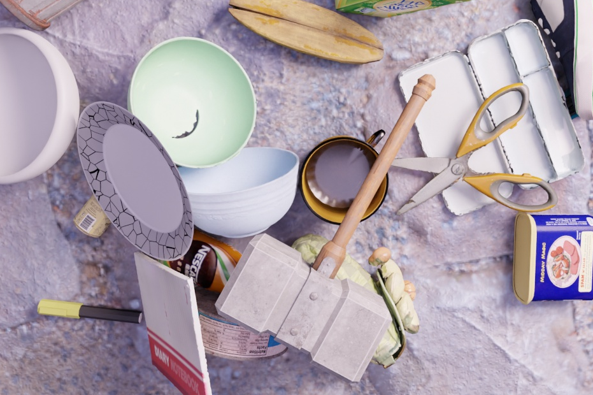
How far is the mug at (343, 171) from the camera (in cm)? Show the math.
Edges: (338, 135), (338, 224)
Physical span ≈ 10.7 cm
Span in the image = 224 − 135 = 89 px
Focal length ≈ 580 px
Distance = focal length × physical span ÷ span in the image = 580 × 10.7 ÷ 89 = 69.7 cm
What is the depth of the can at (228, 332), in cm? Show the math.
Edges: (194, 287), (281, 355)
Physical span ≈ 13.0 cm
Span in the image = √((281 − 194)² + (355 − 287)²) = 110 px
Distance = focal length × physical span ÷ span in the image = 580 × 13.0 ÷ 110 = 68.5 cm
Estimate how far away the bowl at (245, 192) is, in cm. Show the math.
Edges: (177, 169), (299, 169)
Physical span ≈ 14.2 cm
Span in the image = 299 − 177 = 122 px
Distance = focal length × physical span ÷ span in the image = 580 × 14.2 ÷ 122 = 67.5 cm
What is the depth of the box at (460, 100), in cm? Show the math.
Edges: (498, 29), (553, 181)
Physical span ≈ 20.4 cm
Span in the image = √((553 − 498)² + (181 − 29)²) = 162 px
Distance = focal length × physical span ÷ span in the image = 580 × 20.4 ÷ 162 = 73.0 cm
